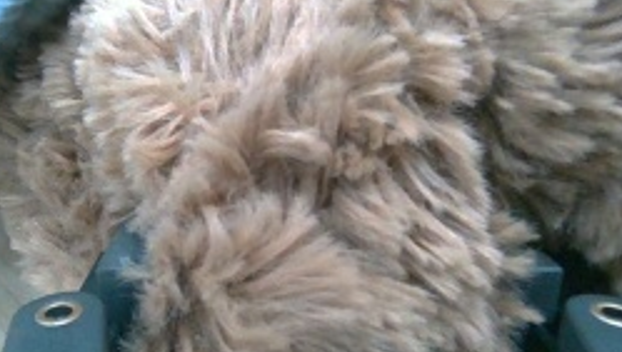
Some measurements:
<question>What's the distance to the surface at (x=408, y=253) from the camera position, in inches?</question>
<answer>It's roughly 2.9 inches from the lens.</answer>
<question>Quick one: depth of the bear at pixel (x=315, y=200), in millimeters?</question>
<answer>Roughly 76 millimeters from the viewpoint.</answer>
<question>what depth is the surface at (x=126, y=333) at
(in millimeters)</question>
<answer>Close to 76 millimeters.</answer>
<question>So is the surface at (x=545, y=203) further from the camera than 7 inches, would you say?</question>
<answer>Nope</answer>
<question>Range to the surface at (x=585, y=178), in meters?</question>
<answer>Roughly 0.079 meters from the viewpoint.</answer>
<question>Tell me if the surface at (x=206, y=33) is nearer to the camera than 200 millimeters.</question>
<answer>Yep</answer>
